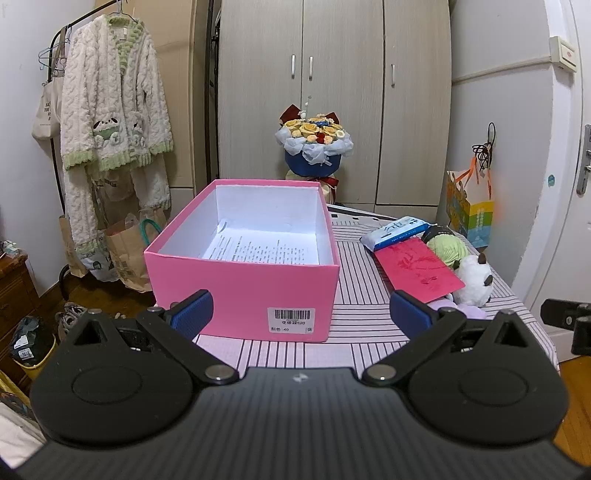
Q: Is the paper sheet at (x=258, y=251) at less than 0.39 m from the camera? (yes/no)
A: no
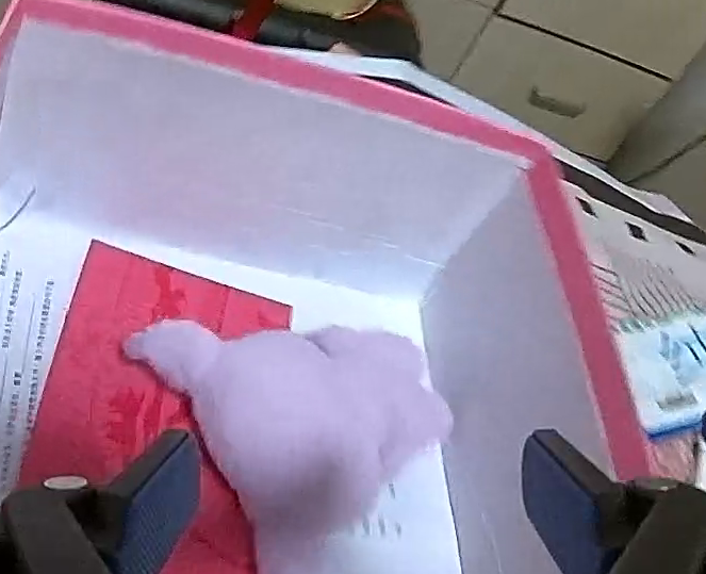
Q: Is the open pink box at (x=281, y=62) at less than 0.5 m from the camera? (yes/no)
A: yes
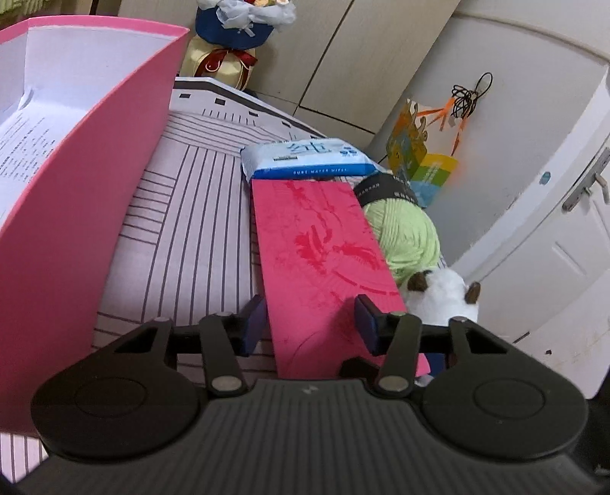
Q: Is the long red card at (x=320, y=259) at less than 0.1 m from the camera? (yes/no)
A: no
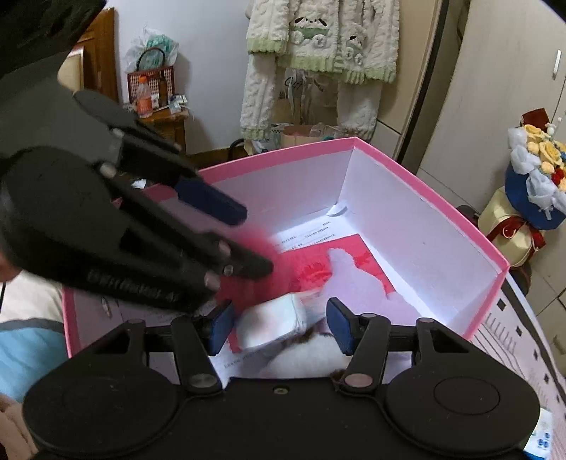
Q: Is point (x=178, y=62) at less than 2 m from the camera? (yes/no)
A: yes
